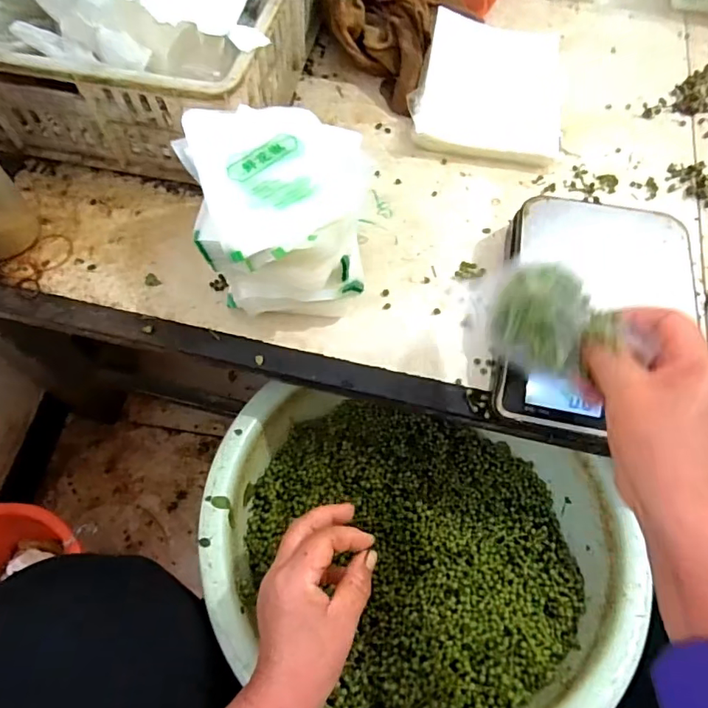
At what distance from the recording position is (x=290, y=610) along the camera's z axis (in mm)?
340

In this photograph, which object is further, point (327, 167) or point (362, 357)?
point (362, 357)

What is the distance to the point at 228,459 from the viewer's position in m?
0.49

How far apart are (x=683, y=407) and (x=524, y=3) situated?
681 mm

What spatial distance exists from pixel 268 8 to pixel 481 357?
1.243 ft

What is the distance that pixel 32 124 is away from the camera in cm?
53.8

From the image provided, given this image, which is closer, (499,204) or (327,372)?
(327,372)

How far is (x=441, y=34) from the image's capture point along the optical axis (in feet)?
2.05

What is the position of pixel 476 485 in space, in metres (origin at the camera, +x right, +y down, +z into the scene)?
(0.133, 0.142, 0.568)

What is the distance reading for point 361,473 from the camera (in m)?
0.54

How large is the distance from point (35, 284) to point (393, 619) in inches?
17.85

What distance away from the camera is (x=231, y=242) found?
0.39 meters

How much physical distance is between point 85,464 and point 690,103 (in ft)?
3.34

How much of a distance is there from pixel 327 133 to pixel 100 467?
0.71 metres

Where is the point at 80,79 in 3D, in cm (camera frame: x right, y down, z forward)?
(-23.8, -23.9, 45.8)

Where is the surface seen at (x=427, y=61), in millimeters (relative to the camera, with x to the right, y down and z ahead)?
(84, -334, 601)

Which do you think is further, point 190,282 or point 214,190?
point 190,282

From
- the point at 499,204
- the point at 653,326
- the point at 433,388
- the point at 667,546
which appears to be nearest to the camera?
the point at 667,546

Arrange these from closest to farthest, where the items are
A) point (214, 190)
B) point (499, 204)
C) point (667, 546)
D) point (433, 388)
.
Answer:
1. point (667, 546)
2. point (214, 190)
3. point (433, 388)
4. point (499, 204)

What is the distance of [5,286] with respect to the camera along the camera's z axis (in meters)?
0.50

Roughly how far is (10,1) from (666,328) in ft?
2.01

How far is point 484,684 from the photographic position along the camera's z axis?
43.6 cm

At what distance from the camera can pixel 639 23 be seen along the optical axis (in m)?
0.71
